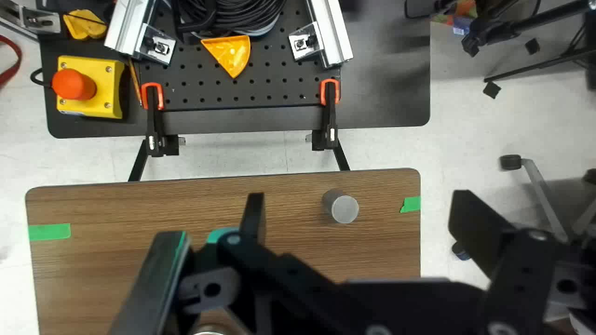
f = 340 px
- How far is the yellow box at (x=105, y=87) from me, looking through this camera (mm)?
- Roughly 462 mm from the viewpoint.
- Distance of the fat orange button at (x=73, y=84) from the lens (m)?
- Around 0.415 m.
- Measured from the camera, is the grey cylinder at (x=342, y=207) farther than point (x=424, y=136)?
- No.
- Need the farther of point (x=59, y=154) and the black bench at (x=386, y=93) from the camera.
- Point (x=59, y=154) is more distant.
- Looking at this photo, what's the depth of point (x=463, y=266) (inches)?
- Estimated at 53.9 in.
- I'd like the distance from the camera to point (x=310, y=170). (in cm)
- Around 125.9 cm.
